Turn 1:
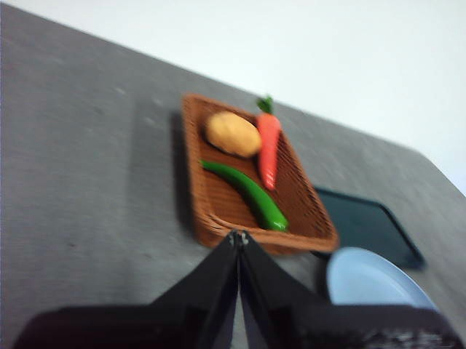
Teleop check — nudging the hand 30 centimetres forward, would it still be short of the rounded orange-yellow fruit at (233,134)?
Yes
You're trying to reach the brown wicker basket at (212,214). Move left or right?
Left
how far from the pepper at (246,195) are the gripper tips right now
33.2 centimetres
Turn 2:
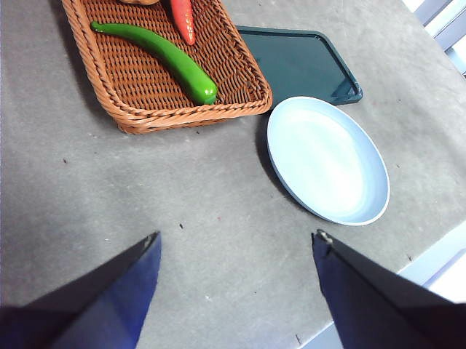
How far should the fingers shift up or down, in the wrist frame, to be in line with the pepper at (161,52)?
Up by 6.9 centimetres
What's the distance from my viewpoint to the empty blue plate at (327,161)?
46.7 centimetres
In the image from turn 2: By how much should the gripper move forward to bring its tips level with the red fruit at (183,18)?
36.6 centimetres
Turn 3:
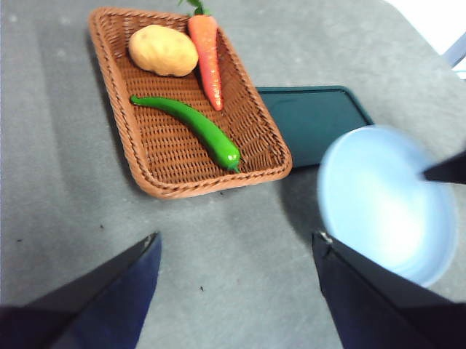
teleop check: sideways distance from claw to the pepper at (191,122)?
Left by 6.1 centimetres
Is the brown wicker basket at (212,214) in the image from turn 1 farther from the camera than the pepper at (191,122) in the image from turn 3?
No
